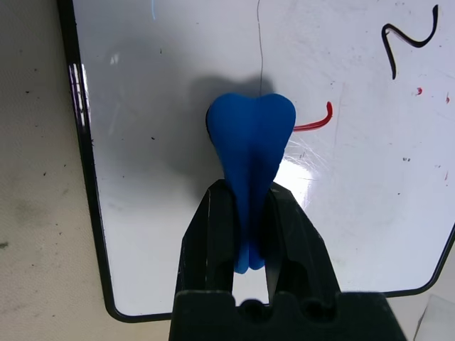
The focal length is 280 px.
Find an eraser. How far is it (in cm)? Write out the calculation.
Location: (250, 142)
Edge pixels: (250, 97), (250, 268)
Apparent size = 268 - 97 = 171 px
Physical size ≈ 6.9 cm
Distance from the camera = focal length · physical size / apparent size = 280 · 6.9 / 171 = 11.3 cm
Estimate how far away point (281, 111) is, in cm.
10.8
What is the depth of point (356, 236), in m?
0.175
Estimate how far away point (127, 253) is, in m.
0.152
